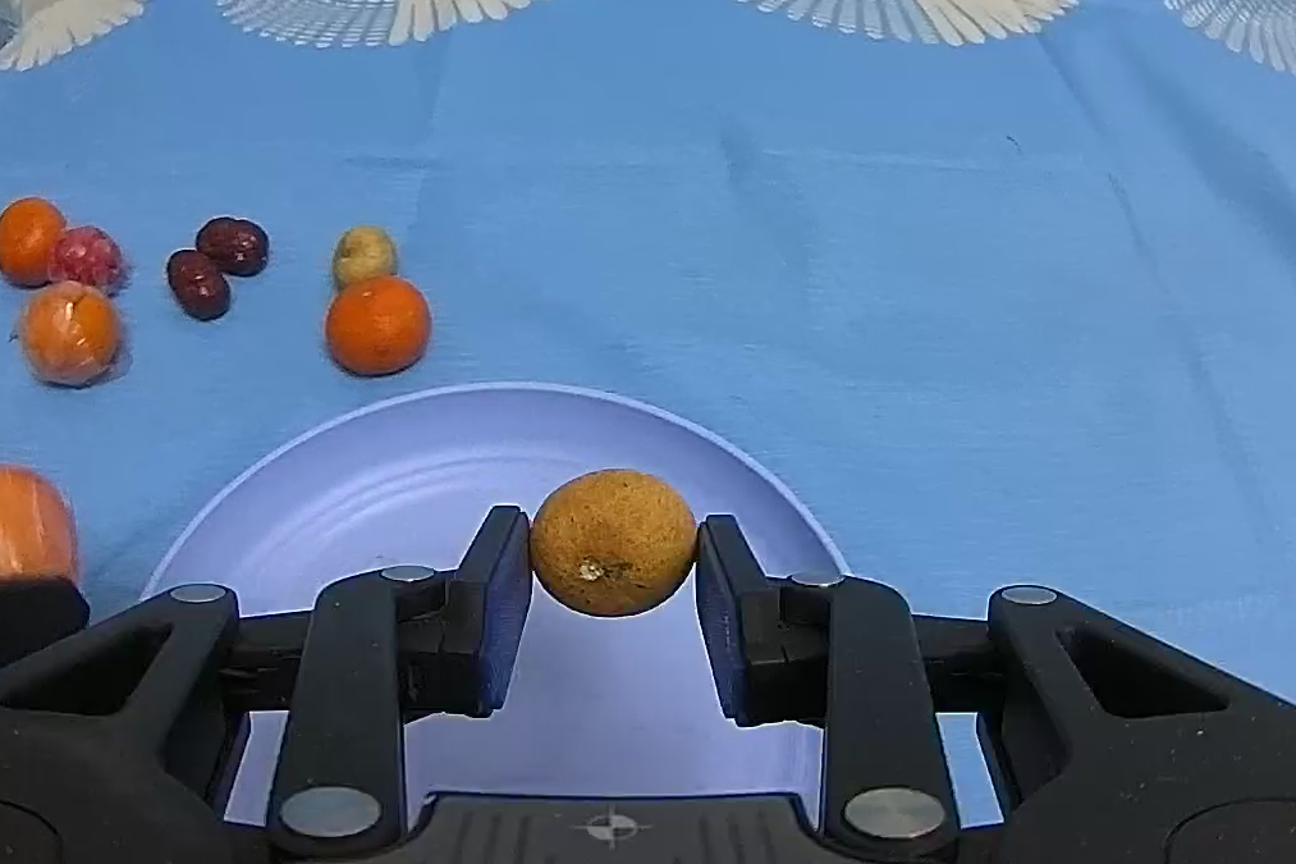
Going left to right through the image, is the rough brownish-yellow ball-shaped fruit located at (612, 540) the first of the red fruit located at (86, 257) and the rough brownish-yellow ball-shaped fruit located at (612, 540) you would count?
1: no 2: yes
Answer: 1: no
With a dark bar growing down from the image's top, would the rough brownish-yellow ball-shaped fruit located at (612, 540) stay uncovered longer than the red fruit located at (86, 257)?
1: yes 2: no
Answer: 1: yes
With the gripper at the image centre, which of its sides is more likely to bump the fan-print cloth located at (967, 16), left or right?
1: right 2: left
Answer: 1: right
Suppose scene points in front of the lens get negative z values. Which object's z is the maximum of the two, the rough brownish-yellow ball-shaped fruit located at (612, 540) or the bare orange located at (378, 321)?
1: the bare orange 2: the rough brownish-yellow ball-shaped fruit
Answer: 2: the rough brownish-yellow ball-shaped fruit
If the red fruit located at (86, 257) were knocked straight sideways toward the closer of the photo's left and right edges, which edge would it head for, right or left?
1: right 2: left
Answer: 2: left
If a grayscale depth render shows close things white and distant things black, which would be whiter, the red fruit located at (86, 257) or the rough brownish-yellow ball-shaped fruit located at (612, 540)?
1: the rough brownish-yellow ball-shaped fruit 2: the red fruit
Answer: 1: the rough brownish-yellow ball-shaped fruit
